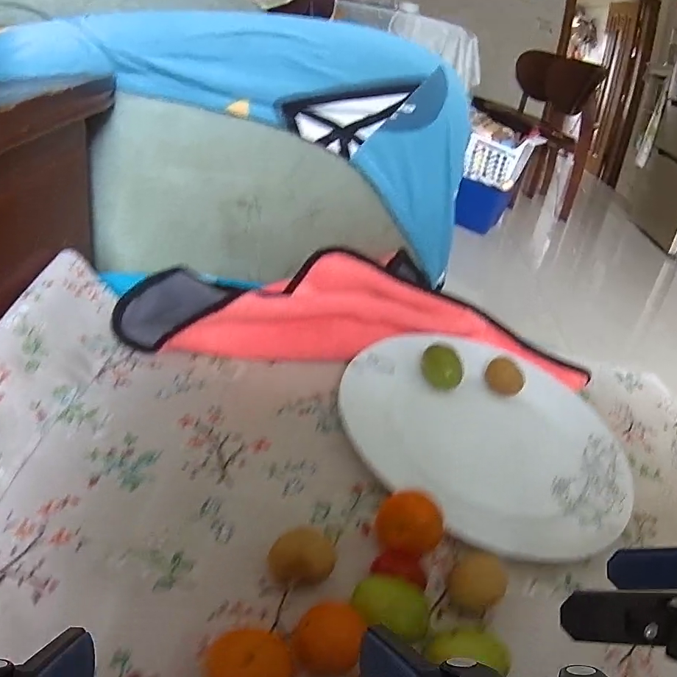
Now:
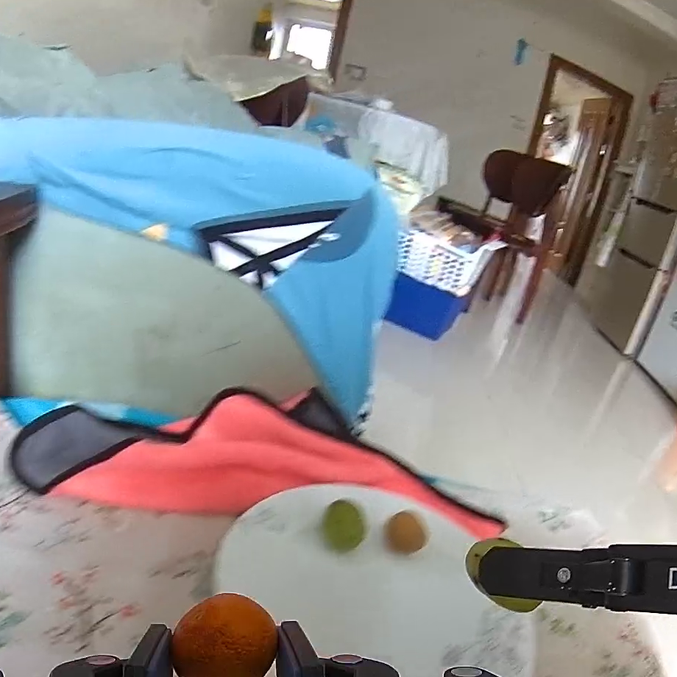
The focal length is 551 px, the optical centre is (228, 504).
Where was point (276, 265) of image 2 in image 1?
[359, 135]
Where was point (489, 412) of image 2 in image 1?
[542, 303]
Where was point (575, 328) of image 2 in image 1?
[618, 227]
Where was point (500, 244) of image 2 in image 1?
[541, 140]
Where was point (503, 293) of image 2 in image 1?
[544, 191]
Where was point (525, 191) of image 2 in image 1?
[560, 90]
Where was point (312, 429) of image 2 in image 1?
[407, 283]
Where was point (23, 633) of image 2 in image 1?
[158, 471]
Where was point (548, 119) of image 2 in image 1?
[575, 21]
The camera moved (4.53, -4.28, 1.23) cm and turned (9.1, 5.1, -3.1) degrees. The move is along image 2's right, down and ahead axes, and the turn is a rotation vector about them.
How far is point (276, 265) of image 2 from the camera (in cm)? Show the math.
Same point in image 1: (359, 135)
Lens distortion: too large to triangulate
Depth ≈ 38.1 cm
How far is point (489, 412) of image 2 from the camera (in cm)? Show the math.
Same point in image 1: (542, 303)
Lens distortion: too large to triangulate
Depth ≈ 138.8 cm
